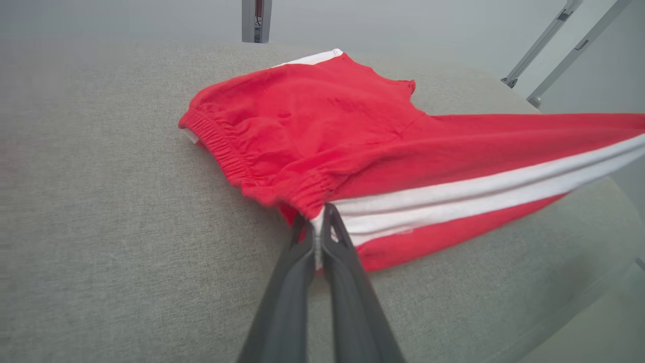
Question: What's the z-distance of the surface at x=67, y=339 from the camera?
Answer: 5.1 in

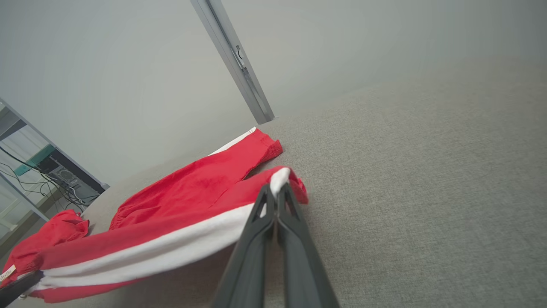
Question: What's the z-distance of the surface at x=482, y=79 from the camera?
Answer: 11.7 in

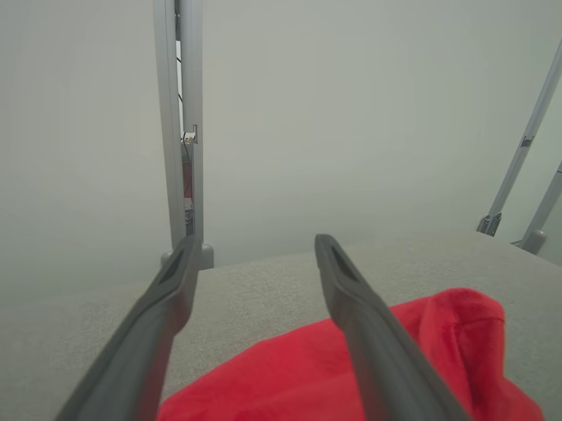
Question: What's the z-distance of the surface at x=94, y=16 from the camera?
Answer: 16.1 in

